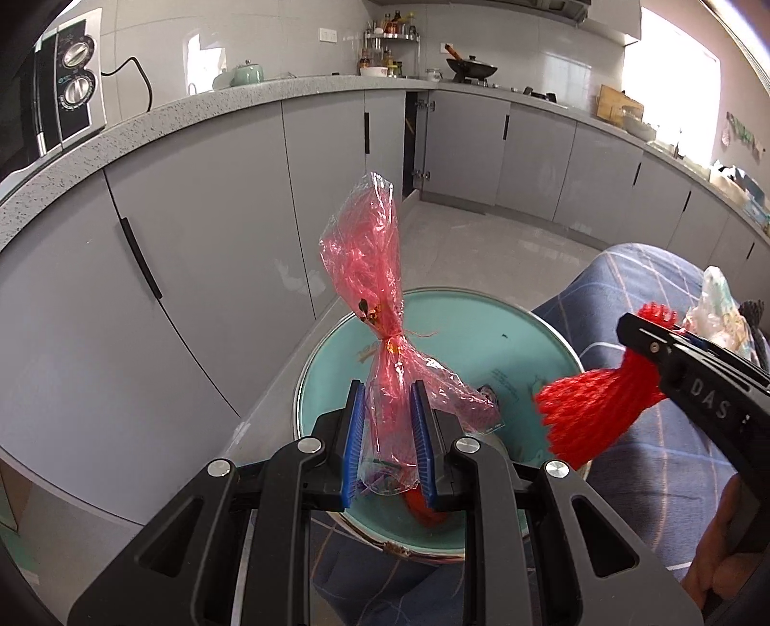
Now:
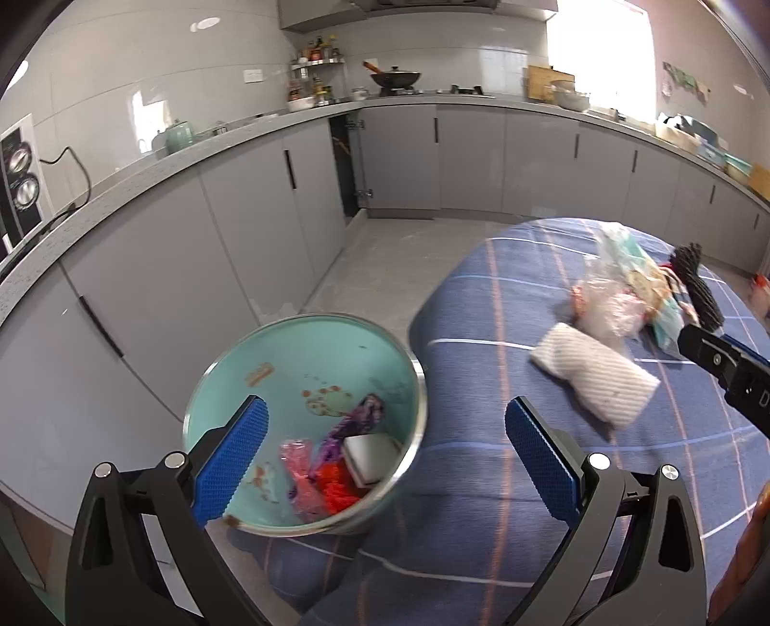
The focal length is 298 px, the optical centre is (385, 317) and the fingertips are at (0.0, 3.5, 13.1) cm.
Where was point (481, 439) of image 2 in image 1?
[648, 441]
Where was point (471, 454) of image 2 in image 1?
[644, 455]
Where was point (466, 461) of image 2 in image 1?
[641, 460]
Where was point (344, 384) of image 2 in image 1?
[459, 371]
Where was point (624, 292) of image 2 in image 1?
[723, 330]
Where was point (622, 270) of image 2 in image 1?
[721, 311]
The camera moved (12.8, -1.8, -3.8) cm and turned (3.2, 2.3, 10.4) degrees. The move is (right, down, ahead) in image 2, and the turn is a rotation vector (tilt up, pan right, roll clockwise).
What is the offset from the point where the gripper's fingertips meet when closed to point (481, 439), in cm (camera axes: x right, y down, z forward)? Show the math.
In image 1: (648, 441)
Lens distortion: too large to triangulate
Depth by eye ≈ 17.2 cm
Right of the camera ≈ 6.2 cm
Down from the camera ≈ 7.8 cm
Offset = (right, down, depth) − fingertips = (6.2, 7.8, 17.2) − (0.0, 3.5, 13.1) = (6.2, 4.3, 4.1) cm
If I closed now, would that point be between the fingertips? no
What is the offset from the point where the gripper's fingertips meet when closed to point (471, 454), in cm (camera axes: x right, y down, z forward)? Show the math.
In image 1: (644, 455)
Lens distortion: too large to triangulate
Depth by eye ≈ 16.5 cm
Right of the camera ≈ 5.3 cm
Down from the camera ≈ 8.5 cm
Offset = (right, down, depth) − fingertips = (5.3, 8.5, 16.5) − (0.0, 3.5, 13.1) = (5.3, 5.0, 3.4) cm
If I closed now, would that point be between the fingertips? no
